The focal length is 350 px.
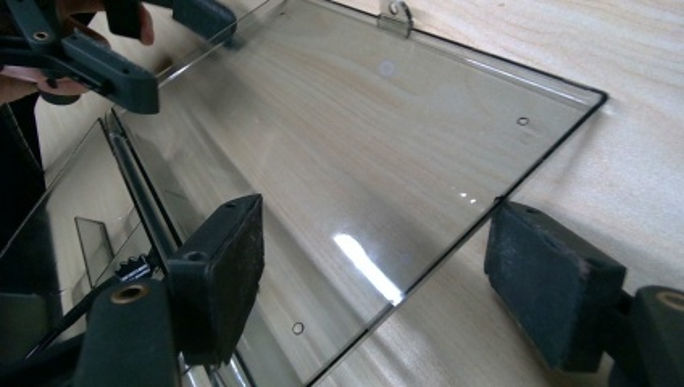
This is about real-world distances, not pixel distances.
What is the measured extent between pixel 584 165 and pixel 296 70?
5.49 inches

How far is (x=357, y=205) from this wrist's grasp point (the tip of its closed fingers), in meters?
0.025

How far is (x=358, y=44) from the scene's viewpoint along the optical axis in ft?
0.550

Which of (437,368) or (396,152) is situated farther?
(396,152)

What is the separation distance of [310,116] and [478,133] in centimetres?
7.9

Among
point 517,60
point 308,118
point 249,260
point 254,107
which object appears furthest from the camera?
point 254,107

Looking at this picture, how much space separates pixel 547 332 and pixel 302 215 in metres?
0.101

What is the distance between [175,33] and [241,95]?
135 millimetres

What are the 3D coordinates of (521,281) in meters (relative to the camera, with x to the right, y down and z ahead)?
(0.039, 0.019, 0.076)

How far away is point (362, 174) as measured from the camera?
141 mm

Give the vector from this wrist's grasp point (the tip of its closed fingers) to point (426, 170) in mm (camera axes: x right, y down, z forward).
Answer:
(22, -15, 15)

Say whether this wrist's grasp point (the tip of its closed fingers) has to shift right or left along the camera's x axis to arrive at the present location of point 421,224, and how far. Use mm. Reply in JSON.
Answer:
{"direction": "right", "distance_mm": 19}

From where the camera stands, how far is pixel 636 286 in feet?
0.283

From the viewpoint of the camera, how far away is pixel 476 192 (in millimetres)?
115

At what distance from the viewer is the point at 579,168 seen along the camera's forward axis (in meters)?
0.102

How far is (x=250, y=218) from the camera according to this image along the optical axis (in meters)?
0.082

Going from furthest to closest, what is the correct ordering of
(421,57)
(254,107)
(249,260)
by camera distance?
1. (254,107)
2. (421,57)
3. (249,260)

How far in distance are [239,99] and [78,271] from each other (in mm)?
153

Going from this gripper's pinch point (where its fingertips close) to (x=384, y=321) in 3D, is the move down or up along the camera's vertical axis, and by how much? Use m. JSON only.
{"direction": "down", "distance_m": 0.036}

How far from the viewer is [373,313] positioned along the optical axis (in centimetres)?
11.9

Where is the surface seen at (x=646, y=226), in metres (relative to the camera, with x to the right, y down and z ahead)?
(0.079, 0.009, 0.090)

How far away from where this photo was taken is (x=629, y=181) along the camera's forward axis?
95 mm

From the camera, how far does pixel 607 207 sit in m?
0.095

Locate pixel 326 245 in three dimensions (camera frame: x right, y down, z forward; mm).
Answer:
(-6, 21, 138)

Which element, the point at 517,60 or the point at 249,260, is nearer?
the point at 249,260

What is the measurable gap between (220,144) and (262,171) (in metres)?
0.043
